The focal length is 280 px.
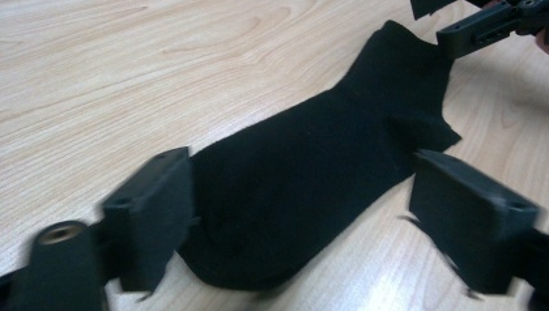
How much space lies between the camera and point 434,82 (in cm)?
23.7

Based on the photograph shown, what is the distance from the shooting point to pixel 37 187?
5.28 inches

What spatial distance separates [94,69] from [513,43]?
44.9 cm

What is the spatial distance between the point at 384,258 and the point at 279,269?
58mm

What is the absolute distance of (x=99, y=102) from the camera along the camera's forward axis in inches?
6.71

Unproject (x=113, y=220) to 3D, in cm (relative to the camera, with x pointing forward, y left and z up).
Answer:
(6.3, 3.6, -1.4)

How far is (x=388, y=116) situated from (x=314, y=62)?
3.15 inches

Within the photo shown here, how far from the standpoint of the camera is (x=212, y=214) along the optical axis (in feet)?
0.435

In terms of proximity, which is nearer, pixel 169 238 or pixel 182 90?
pixel 169 238

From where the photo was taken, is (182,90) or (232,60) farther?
(232,60)

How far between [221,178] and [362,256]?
0.083 meters

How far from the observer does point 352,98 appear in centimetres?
20.4

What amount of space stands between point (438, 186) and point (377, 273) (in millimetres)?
79

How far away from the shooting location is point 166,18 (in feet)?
0.767

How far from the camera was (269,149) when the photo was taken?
159 millimetres

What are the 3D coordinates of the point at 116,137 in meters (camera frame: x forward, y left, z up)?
(0.159, 0.088, 0.010)

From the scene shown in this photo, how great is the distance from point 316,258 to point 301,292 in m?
0.018

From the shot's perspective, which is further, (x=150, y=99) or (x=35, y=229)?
(x=150, y=99)

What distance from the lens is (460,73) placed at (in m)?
0.276

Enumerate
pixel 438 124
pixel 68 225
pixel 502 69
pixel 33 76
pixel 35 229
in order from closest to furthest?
1. pixel 68 225
2. pixel 35 229
3. pixel 33 76
4. pixel 438 124
5. pixel 502 69

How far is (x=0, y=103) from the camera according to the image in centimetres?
15.7

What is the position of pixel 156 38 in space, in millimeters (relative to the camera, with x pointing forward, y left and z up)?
(216, 90, 89)

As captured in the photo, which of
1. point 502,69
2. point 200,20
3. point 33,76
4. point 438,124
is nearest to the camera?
point 33,76
